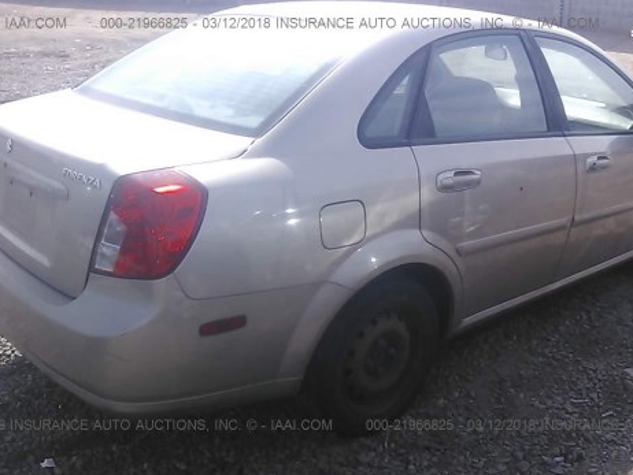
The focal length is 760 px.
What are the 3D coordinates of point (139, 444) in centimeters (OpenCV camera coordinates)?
(-70, 81, 302)

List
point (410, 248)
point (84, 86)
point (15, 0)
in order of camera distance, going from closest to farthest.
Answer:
point (410, 248), point (84, 86), point (15, 0)

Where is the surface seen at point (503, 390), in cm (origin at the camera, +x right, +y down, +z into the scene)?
(87, 71, 348)

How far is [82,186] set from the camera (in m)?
2.54

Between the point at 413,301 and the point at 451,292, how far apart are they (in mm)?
253

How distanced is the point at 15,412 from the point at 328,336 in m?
1.38

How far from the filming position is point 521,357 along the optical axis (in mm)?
3754

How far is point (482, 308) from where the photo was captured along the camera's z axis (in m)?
3.48

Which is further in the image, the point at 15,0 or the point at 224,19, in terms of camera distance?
the point at 15,0

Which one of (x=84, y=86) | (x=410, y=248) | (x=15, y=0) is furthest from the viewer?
(x=15, y=0)

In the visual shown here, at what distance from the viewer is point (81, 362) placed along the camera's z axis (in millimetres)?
2517

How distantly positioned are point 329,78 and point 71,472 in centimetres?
175

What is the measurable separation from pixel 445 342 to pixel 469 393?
1.13 feet

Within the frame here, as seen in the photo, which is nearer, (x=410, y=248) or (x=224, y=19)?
(x=410, y=248)

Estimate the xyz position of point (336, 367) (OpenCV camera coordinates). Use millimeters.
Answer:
(75, 490, 2860)

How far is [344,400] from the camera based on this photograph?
9.74 feet

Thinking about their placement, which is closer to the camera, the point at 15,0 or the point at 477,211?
the point at 477,211

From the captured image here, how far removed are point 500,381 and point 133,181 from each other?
201cm

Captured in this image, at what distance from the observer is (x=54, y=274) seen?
2.66 m

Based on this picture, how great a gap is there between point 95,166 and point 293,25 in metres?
1.34

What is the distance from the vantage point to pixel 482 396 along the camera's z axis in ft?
11.3

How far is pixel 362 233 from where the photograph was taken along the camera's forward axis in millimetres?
2790

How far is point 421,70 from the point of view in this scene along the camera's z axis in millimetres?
3155
